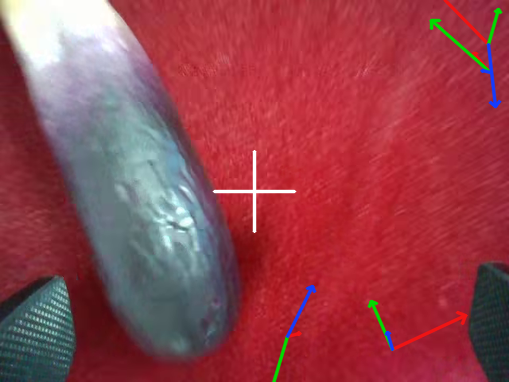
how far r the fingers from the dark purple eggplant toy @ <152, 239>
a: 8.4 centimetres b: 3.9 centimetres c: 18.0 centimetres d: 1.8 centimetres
b
